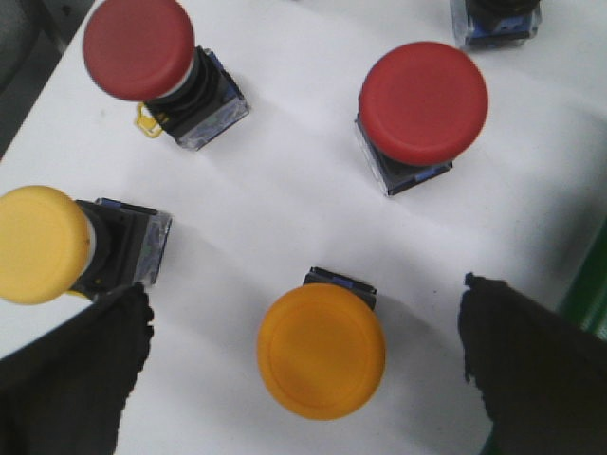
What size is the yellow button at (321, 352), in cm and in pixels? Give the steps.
True size ≈ 3.8 cm
Edges: (321, 283), (321, 419)
Size in pixels = 419 - 283 = 136 px
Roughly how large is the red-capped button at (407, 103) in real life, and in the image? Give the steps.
True size ≈ 3.8 cm
Edges: (359, 103), (487, 103)
Size in pixels = 487 - 359 = 128 px
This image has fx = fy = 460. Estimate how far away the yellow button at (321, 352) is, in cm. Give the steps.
Distance from the camera = focal length · true size / size in pixels = 460 · 3.8 / 136 = 12.9 cm
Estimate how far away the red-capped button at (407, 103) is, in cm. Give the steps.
Distance from the camera = focal length · true size / size in pixels = 460 · 3.8 / 128 = 13.7 cm
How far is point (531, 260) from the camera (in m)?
0.203
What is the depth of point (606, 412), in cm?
6.5
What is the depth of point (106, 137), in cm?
23.0
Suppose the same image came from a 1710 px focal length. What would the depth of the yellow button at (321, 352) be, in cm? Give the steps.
Distance from the camera = focal length · true size / size in pixels = 1710 · 3.8 / 136 = 47.8 cm
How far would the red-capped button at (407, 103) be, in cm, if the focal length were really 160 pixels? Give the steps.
Distance from the camera = focal length · true size / size in pixels = 160 · 3.8 / 128 = 4.8 cm
